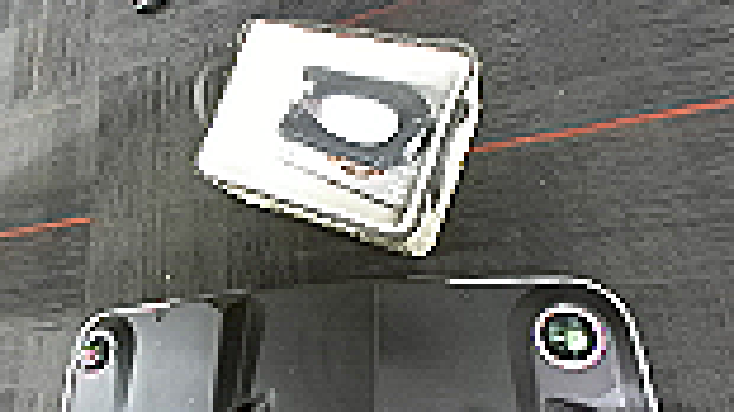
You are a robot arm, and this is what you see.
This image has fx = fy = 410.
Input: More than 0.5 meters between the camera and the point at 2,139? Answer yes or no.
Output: yes
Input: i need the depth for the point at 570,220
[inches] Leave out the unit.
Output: 25.4
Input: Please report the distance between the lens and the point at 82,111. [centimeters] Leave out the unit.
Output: 99.8
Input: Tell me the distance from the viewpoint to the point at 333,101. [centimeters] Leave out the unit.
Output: 72.9
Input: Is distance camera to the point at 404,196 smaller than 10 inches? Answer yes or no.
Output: no
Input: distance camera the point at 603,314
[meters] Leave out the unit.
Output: 0.367
